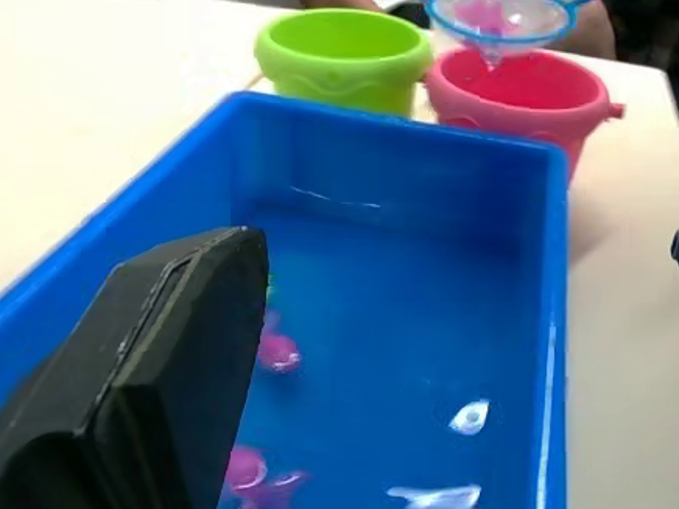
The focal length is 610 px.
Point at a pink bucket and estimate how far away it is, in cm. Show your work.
Location: (539, 97)
Opposite edges: (436, 62), (592, 128)
Size in pixels = √((592 − 436)² + (128 − 62)²) = 169 px
Real size ≈ 10.5 cm
Depth = focal length × real size / size in pixels = 610 × 10.5 / 169 = 37.9 cm
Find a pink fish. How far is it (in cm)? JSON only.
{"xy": [248, 483], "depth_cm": 21.9}
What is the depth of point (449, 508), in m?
0.223
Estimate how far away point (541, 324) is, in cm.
21.7
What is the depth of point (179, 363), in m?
0.062
